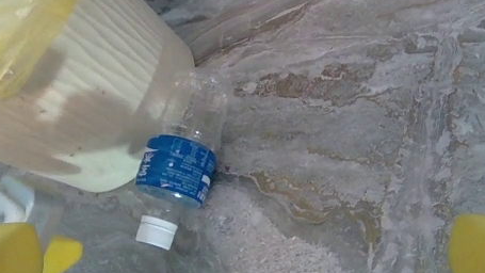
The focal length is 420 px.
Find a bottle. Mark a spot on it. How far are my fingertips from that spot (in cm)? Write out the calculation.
Where the fingertips would meet: pixel (244, 239), depth ≈ 9.3 cm
Bottle: pixel (178, 163), depth ≈ 34.4 cm
Ahead = object depth - fingertip depth = 34.4 - 9.3 = 25.1 cm
Right of the fingertips ≈ -5.2 cm
Down from the fingertips ≈ 3.2 cm
Distance = √(ahead² + right² + down²) = √(25.1² + (-5.2)² + 3.2²) = 25.8 cm
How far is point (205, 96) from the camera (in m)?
0.455
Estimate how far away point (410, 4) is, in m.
0.363
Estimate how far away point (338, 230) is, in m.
0.295
